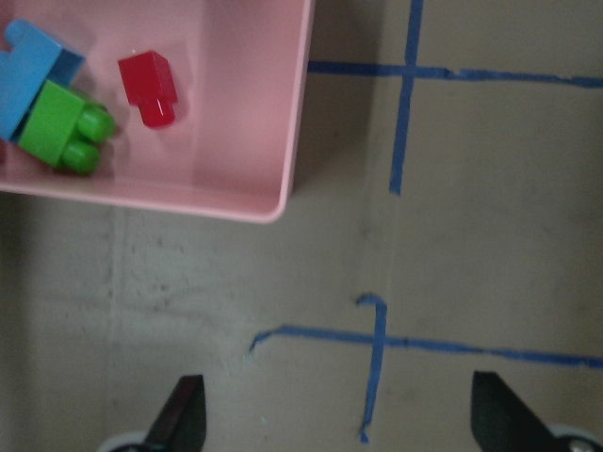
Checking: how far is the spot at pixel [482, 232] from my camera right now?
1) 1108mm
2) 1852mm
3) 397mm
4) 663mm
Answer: 3) 397mm
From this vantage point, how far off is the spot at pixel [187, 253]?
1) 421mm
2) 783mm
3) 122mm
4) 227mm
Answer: 1) 421mm
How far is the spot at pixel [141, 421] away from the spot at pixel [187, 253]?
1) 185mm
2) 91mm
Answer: 1) 185mm
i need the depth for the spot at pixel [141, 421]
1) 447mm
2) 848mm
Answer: 1) 447mm
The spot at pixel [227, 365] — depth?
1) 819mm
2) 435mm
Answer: 2) 435mm
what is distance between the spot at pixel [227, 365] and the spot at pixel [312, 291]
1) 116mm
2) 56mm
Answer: 1) 116mm
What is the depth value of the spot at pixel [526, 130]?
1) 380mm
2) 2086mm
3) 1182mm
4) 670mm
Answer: 1) 380mm
